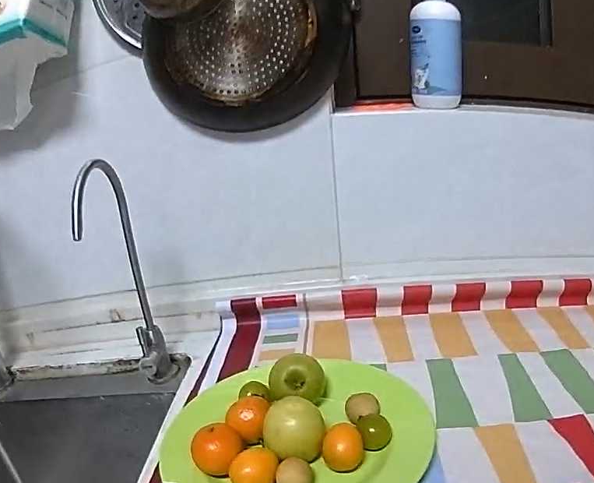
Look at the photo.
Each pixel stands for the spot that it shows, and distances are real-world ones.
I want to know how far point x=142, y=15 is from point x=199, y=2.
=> 10.9 cm
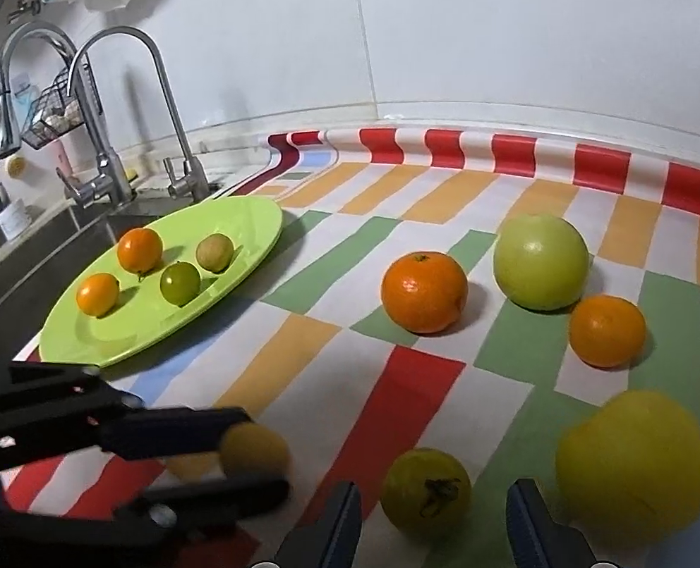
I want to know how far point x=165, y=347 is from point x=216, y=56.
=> 43.9 cm
